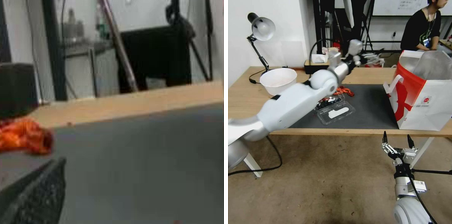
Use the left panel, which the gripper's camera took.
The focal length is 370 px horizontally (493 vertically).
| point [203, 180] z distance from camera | 32 cm |
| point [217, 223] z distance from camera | 25 cm |
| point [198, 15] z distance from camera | 261 cm |
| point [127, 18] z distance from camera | 287 cm |
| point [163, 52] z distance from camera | 258 cm |
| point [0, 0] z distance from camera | 101 cm |
